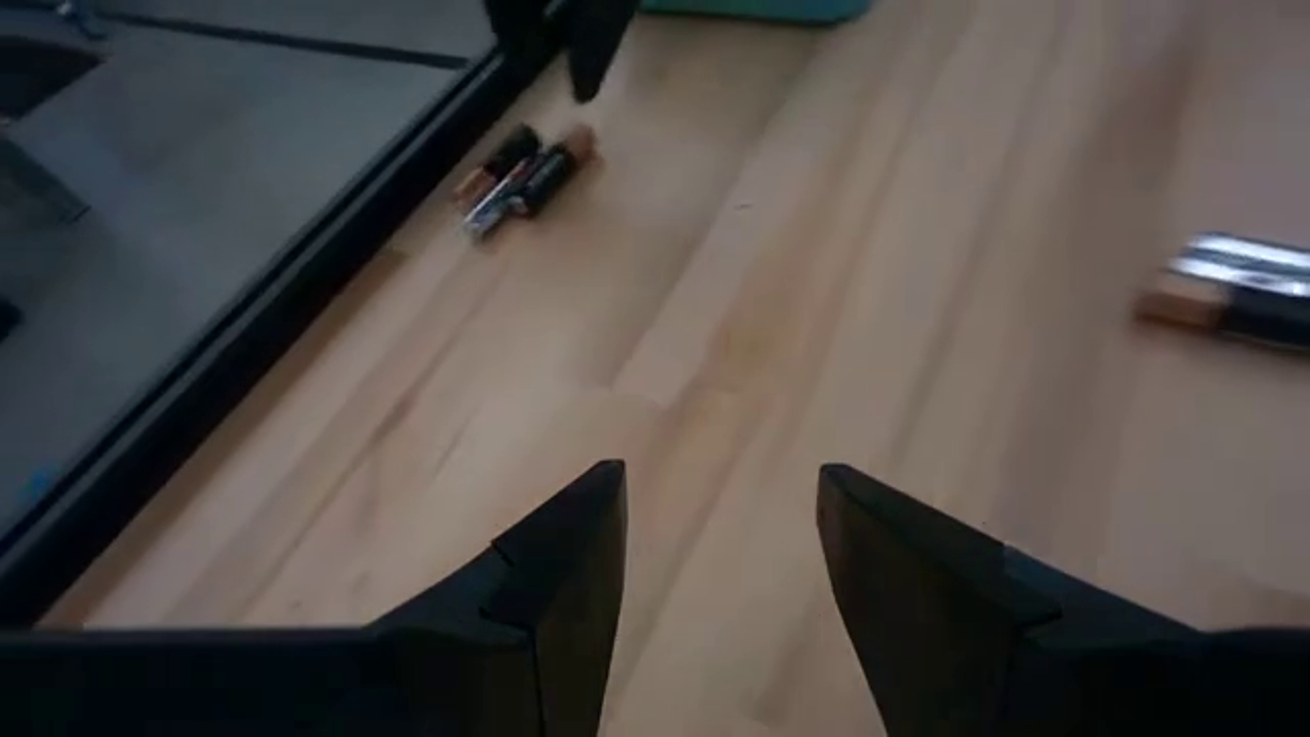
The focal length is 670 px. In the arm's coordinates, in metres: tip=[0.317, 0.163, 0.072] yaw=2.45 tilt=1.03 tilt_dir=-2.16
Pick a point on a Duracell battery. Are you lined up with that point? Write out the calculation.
Duracell battery: at (1231, 289)
Spot straight below the gripper: (752, 632)
Gap right in the image ≈ 0.142 m
Gap up in the image ≈ 0.080 m
Image right, in the arm's axes = (cos(yaw), sin(yaw)) = (cos(2.45), sin(2.45)) = (-0.770, 0.638)
Image up, in the arm's axes = (-sin(yaw), cos(yaw)) = (-0.638, -0.770)
Move = gap right × image right + gap up × image up = 0.142 × (-0.770, 0.638) + 0.080 × (-0.638, -0.770) = (-0.160, 0.029) m
Goal = tip + move = (0.317, 0.163) + (-0.160, 0.029) = (0.157, 0.192) m
Distance to move = √((-0.160)² + 0.029²) = 0.163 m
Lined up (within 0.02 m)? 0.163 ≥ 0.02, so no
